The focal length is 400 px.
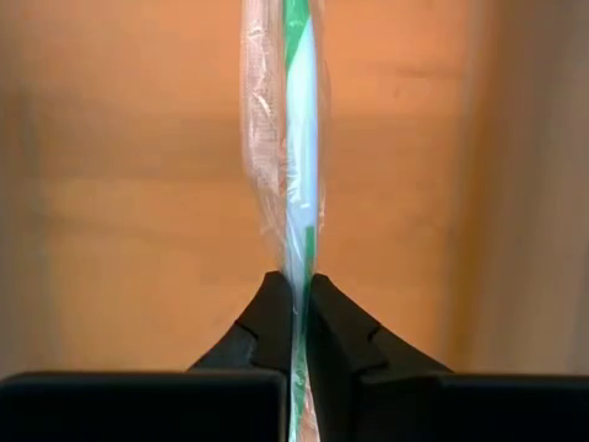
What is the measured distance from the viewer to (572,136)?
14.7 cm

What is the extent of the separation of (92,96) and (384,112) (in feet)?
0.363

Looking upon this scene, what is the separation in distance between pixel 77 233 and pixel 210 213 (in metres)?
0.053

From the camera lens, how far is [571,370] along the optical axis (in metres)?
0.162

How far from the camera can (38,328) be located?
15.5 centimetres

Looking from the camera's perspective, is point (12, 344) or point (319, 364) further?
point (12, 344)

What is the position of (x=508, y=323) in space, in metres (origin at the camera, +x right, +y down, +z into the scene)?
(0.086, 0.041, 0.167)

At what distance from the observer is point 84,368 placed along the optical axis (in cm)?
16.1

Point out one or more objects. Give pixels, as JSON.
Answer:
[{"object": "wrapped green-and-white toothbrush", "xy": [288, 146]}]

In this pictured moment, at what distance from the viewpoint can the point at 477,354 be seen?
17.6cm

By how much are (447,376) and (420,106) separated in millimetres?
139

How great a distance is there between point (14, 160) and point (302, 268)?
0.122 m

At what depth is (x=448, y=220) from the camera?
0.560ft

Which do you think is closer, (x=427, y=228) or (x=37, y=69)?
(x=37, y=69)

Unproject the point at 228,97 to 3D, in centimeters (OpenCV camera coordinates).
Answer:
(-2.5, -4.6, 14.8)

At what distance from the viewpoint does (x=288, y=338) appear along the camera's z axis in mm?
70

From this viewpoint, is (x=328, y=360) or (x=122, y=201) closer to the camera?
(x=328, y=360)

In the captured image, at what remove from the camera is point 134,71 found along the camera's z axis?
0.465 ft
